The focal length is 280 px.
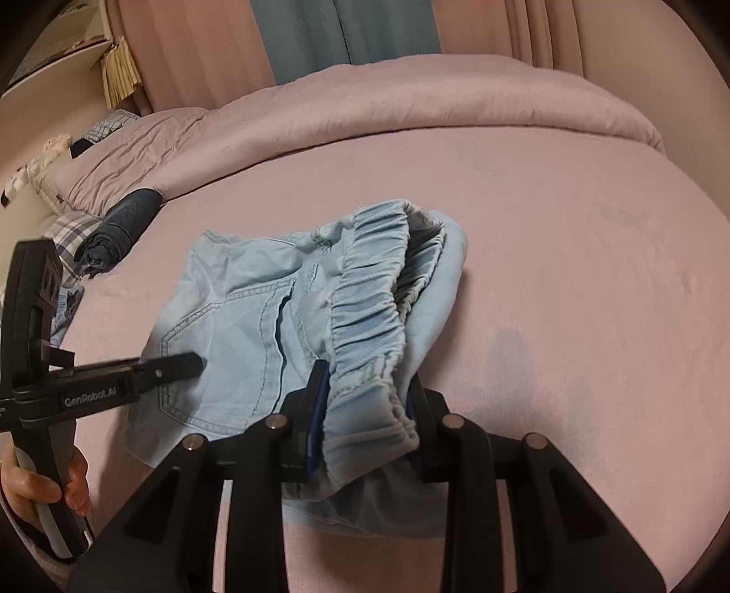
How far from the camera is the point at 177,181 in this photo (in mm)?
507

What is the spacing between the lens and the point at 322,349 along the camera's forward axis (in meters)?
0.14

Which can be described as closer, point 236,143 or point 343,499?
point 343,499

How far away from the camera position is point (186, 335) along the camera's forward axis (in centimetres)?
18.1

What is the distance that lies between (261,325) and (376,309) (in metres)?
0.09

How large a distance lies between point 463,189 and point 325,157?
0.25 m

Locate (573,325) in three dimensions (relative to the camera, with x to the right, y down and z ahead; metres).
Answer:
(0.132, 0.015, 0.144)

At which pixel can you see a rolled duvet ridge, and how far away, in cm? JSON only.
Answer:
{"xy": [411, 105], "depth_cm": 38.8}

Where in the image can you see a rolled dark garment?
(123,224)

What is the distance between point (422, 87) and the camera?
0.38m

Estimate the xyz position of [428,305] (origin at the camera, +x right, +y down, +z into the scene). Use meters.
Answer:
(0.028, 0.001, 0.127)

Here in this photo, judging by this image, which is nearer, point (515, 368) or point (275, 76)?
point (515, 368)

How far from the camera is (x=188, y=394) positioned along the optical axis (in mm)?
154

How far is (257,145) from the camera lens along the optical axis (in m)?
0.45

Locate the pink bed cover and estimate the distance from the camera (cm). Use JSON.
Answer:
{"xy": [570, 237], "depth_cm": 19.1}

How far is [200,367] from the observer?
0.535 ft

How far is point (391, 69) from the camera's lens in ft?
2.15

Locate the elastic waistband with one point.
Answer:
(374, 292)

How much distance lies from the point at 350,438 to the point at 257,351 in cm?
10.2

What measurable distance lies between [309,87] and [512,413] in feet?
3.34

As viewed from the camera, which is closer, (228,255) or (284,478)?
(284,478)
